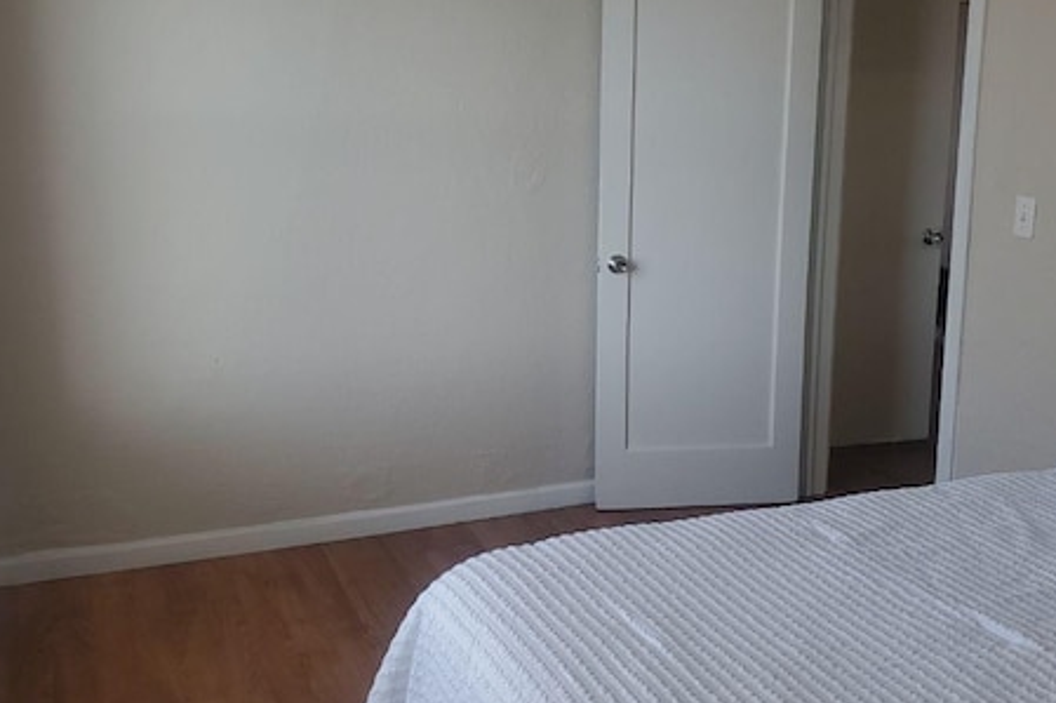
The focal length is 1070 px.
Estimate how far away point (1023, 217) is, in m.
2.912
